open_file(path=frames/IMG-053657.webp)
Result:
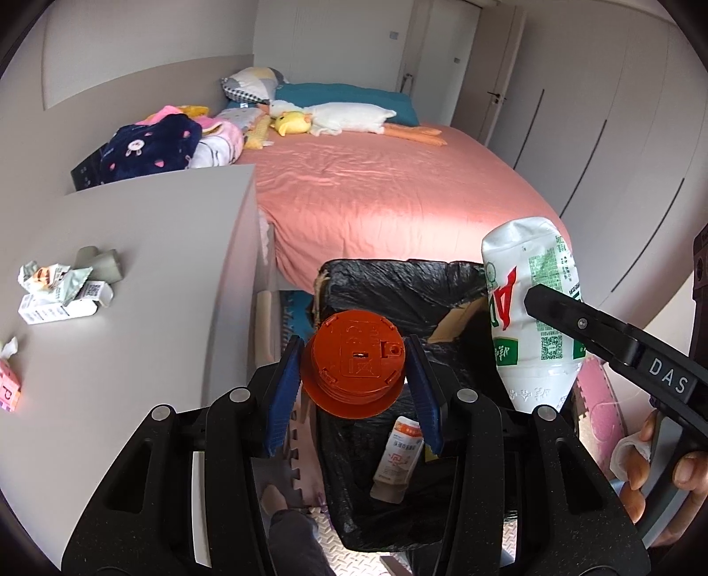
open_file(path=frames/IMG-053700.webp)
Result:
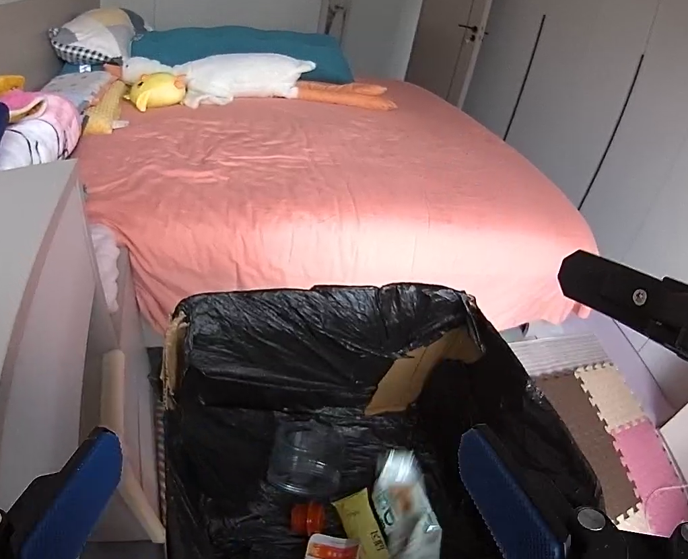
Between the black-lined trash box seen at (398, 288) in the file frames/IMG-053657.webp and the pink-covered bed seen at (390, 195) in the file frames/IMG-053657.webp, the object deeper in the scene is the pink-covered bed.
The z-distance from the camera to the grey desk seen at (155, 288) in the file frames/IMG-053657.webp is 8.6 inches.
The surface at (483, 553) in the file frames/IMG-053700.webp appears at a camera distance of 15.6 inches.
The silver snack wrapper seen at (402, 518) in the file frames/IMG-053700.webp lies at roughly 15.9 inches from the camera.
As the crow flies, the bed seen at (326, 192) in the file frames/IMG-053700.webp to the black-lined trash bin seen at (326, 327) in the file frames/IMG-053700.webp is 25.4 inches.
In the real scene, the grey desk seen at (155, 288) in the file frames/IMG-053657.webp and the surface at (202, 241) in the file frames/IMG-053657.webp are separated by 3.1 inches, point to point.
